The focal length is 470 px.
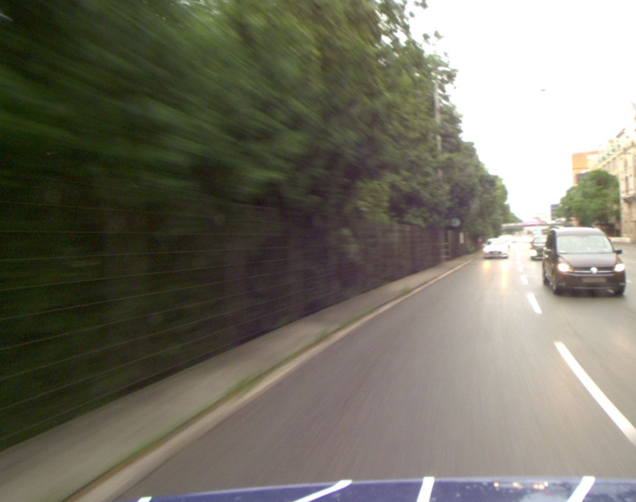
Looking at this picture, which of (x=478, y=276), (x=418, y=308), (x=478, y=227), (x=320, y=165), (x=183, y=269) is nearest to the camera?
(x=183, y=269)

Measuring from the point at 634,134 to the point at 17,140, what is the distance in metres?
77.2

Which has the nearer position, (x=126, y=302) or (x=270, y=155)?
(x=126, y=302)

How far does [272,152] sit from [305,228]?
2401mm

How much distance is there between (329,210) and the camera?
369 inches

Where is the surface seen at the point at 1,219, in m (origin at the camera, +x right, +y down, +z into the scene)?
(-2.50, -0.26, 4.67)

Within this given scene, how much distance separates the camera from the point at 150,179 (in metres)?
4.09

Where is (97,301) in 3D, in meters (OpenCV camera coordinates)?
(-2.24, 0.54, 5.84)

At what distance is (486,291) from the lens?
13500mm

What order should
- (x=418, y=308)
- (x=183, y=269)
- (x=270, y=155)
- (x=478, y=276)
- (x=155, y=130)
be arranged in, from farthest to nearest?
1. (x=478, y=276)
2. (x=418, y=308)
3. (x=183, y=269)
4. (x=270, y=155)
5. (x=155, y=130)

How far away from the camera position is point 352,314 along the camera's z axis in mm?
9728

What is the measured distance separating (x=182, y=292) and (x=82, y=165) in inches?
133

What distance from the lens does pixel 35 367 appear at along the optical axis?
217 inches

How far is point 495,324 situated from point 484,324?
240 mm

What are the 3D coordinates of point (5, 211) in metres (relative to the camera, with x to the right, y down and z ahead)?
(-2.45, -0.33, 4.62)

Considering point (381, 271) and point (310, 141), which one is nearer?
point (310, 141)

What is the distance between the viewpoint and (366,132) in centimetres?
929

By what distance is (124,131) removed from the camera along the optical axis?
13.4 ft

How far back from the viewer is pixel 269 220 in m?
8.22

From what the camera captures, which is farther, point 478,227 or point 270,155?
point 478,227

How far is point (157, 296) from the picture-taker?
22.9 feet

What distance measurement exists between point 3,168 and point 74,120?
514 mm

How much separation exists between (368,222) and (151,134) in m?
11.4
